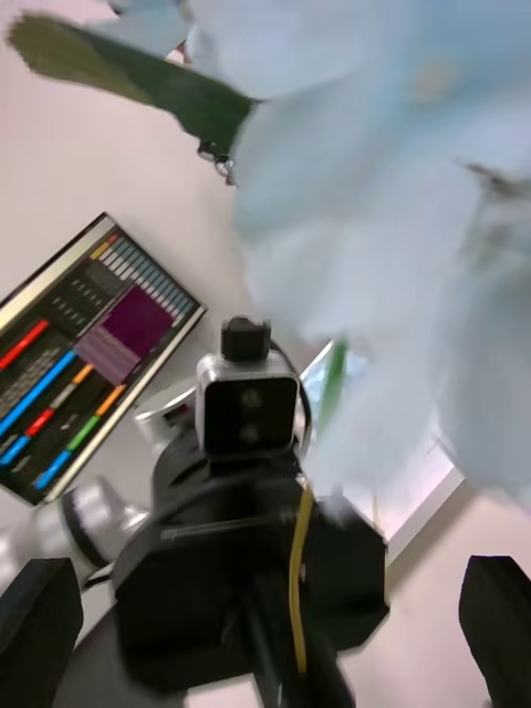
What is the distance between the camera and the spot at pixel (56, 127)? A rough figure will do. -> 186 cm
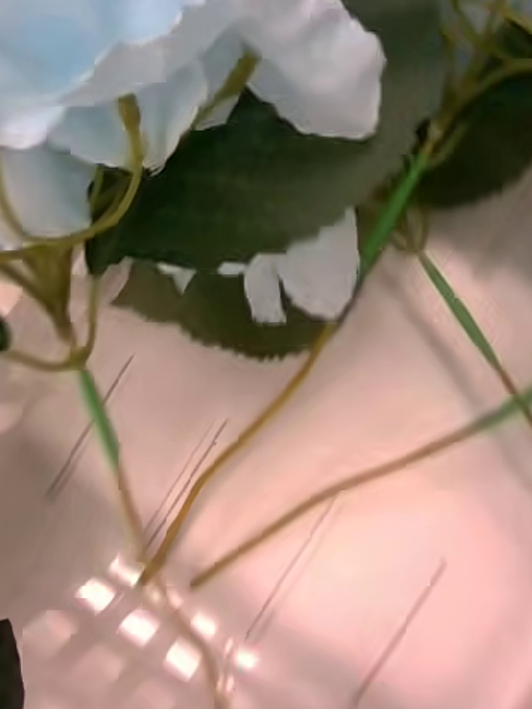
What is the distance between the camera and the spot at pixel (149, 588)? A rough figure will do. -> 25 cm
